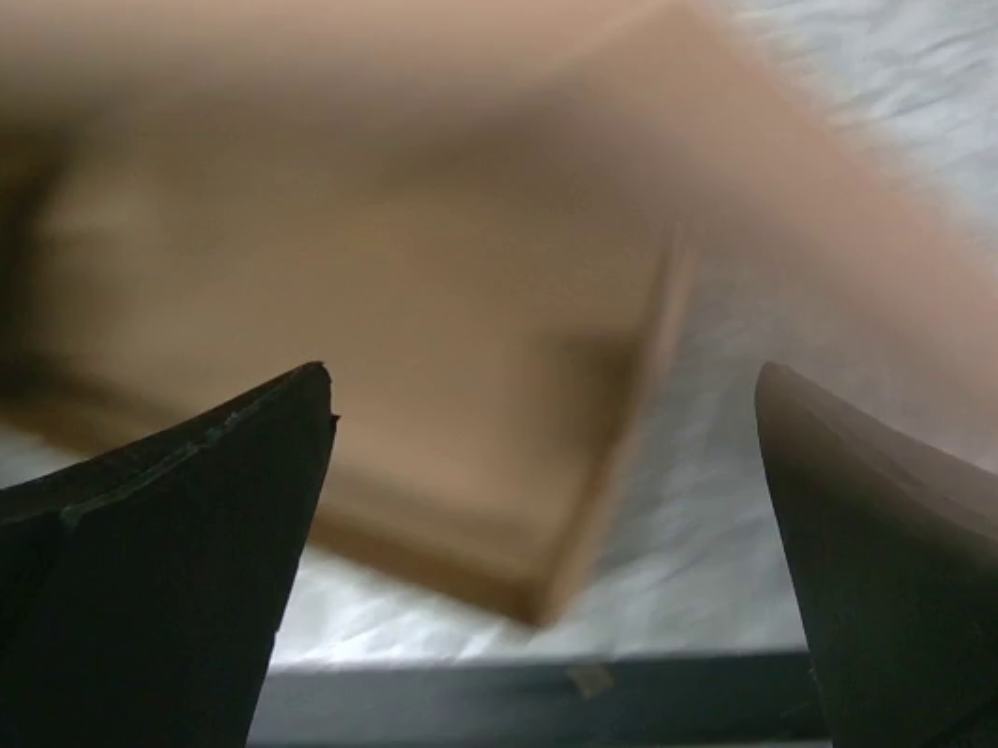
I want to know how far the paper box at [397, 156] is from the camera. -> Around 11.8 inches.
Estimate how far the paper box at [397, 156] sits to the left or right of the gripper tips. -> 2.6 inches left.
